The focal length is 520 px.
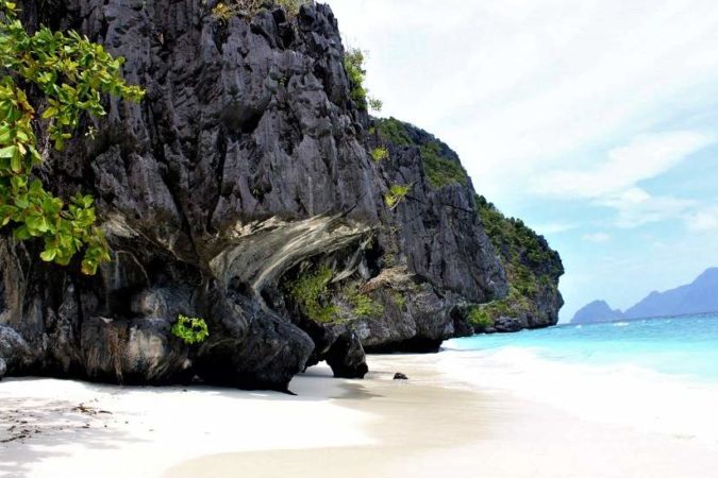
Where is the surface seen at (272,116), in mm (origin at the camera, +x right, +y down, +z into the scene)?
(-1867, -2667, 11360)

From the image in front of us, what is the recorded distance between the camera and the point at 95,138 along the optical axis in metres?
10.1

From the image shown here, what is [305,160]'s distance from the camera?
36.8 feet

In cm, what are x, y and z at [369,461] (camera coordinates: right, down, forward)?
(11, 234, 539)

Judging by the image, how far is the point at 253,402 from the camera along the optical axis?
9269 millimetres

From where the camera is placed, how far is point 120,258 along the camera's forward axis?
10819 mm

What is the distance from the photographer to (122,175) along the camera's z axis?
1016 cm

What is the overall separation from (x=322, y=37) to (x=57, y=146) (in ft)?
33.1

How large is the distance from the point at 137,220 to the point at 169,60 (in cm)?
370

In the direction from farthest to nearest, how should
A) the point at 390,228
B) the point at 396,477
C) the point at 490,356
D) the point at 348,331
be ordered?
1. the point at 490,356
2. the point at 390,228
3. the point at 348,331
4. the point at 396,477

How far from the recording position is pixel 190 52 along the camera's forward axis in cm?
1139

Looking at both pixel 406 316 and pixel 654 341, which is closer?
pixel 654 341

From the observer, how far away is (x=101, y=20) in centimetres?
1099

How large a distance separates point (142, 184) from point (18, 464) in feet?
21.2

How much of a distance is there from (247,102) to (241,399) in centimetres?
607

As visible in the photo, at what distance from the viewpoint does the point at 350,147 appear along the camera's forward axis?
40.1 ft

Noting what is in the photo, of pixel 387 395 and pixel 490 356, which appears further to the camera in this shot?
pixel 490 356

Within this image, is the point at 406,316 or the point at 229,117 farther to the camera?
the point at 406,316

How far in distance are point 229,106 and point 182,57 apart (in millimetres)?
1614

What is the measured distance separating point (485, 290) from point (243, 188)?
139 feet

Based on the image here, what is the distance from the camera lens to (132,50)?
1092 cm

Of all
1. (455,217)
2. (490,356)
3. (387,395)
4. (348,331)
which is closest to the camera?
(387,395)

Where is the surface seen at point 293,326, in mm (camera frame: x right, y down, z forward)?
(-1616, 2160, 12745)
